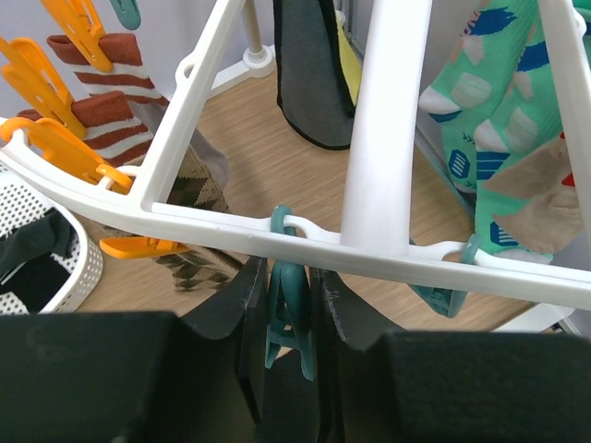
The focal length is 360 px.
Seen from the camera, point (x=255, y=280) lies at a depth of 11.2 centimetres.
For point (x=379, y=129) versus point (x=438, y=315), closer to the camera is point (x=379, y=129).
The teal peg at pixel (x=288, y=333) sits 14.4 centimetres from the camera.
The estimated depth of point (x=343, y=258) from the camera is 12.7 centimetres.
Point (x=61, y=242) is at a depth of 55.9 centimetres.
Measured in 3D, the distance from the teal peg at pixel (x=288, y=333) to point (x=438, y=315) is 42.0 centimetres.
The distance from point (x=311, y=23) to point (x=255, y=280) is 35.6 centimetres.
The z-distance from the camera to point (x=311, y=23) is 38.3 centimetres.
